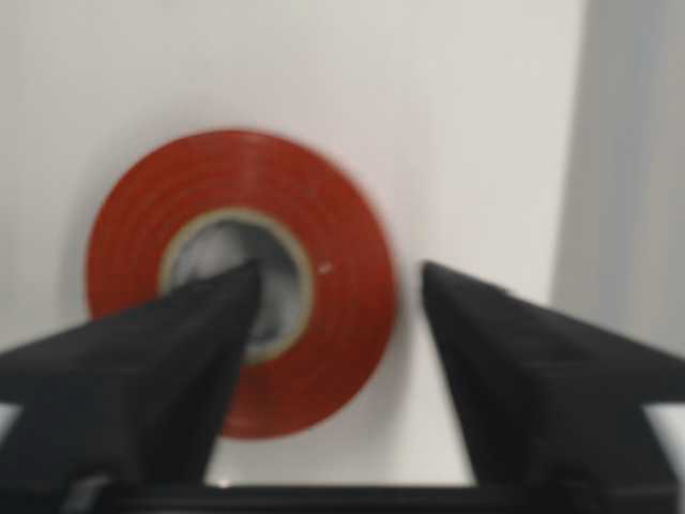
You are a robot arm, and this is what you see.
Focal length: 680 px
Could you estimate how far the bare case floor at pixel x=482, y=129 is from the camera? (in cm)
The camera is 16.8 centimetres from the bare case floor at pixel x=482, y=129.
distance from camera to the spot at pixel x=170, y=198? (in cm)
15.8 centimetres or so.
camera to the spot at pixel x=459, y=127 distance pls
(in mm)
That's 168 millimetres.
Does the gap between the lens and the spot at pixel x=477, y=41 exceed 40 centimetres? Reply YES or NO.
NO
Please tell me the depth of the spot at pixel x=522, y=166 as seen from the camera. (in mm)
168 millimetres from the camera.
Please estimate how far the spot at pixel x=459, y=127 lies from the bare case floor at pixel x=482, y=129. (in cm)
The distance is about 0.5 centimetres.
